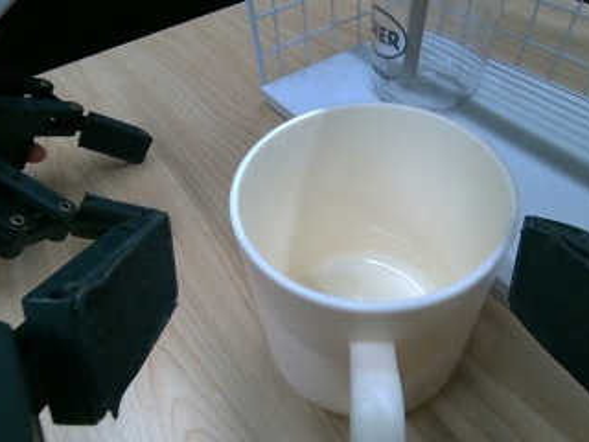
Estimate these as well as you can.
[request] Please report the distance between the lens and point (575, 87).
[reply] Its depth is about 278 mm.
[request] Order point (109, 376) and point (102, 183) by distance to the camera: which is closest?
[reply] The nearer one is point (109, 376).
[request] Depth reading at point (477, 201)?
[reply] Roughly 133 mm.
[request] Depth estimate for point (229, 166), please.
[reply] That's 266 mm.
